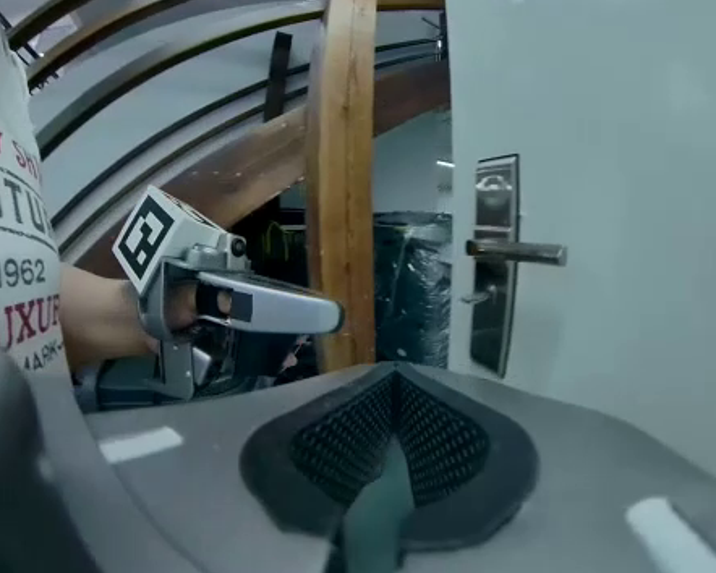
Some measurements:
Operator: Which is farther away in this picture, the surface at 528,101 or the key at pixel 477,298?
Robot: The key at pixel 477,298.
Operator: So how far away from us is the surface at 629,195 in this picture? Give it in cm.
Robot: 14.2 cm.
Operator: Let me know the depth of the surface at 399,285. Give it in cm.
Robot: 115.3 cm.
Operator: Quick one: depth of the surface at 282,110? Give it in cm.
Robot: 168.5 cm.
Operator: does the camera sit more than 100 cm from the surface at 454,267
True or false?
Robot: False.
